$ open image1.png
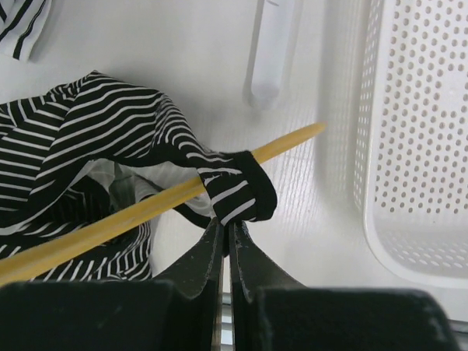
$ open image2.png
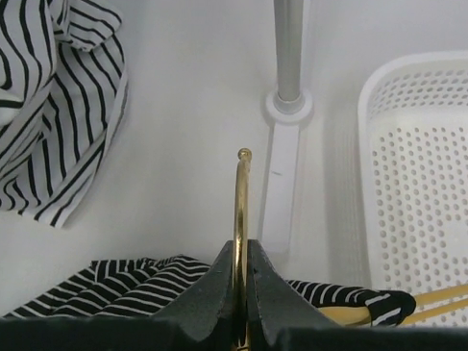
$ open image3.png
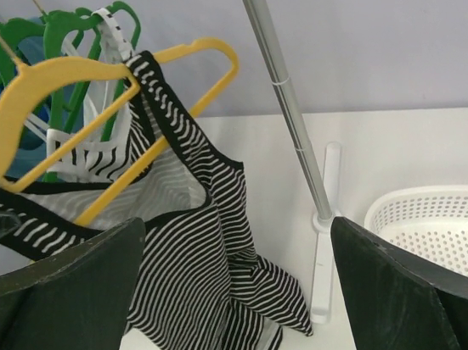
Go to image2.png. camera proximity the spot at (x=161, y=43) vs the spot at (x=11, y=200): The spot at (x=11, y=200).
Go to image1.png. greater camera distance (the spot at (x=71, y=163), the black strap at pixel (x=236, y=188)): The spot at (x=71, y=163).
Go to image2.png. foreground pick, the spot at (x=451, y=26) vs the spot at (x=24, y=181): The spot at (x=24, y=181).
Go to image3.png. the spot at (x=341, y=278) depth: 134 mm.
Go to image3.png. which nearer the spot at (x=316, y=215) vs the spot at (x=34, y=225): The spot at (x=34, y=225).
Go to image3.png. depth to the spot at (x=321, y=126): 790 mm.
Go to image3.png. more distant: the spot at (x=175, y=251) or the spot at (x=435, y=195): The spot at (x=435, y=195).
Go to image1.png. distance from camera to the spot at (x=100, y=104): 250 mm.
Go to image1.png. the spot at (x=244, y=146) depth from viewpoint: 332 mm.
